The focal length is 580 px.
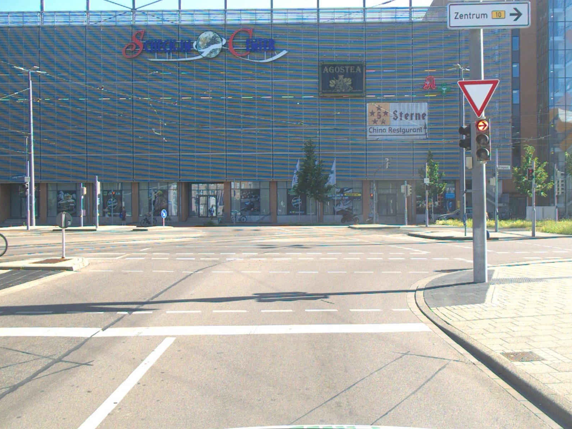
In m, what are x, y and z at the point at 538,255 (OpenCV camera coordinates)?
(8.05, 1.25, 18.13)

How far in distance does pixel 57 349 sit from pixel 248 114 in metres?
61.3

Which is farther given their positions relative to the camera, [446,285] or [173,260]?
[173,260]

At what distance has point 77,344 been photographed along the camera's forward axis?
21.9 ft

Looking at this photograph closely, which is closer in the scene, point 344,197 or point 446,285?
point 446,285

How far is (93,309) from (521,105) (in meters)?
71.2

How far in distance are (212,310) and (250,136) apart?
193 feet

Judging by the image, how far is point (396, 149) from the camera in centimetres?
6571

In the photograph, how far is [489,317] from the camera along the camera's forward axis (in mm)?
7878

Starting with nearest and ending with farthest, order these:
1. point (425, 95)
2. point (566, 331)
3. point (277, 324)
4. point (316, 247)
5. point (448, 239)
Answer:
point (566, 331) < point (277, 324) < point (316, 247) < point (448, 239) < point (425, 95)

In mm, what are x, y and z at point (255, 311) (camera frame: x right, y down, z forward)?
(-464, 1389, 8679)

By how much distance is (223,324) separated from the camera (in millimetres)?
7778

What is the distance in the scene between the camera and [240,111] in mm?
66799

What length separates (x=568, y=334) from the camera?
6610 mm

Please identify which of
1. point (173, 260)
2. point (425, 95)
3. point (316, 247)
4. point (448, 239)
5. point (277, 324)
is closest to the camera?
point (277, 324)

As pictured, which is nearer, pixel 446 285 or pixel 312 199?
pixel 446 285

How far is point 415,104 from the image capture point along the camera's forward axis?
215ft

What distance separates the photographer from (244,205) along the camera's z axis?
67.2 metres

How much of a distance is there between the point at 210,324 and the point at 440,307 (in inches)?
144

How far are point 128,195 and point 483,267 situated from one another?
58.3 meters

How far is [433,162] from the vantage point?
65501mm

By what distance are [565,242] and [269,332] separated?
19.6 meters

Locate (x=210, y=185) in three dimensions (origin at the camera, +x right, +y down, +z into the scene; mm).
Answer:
(-9077, -3323, 69497)
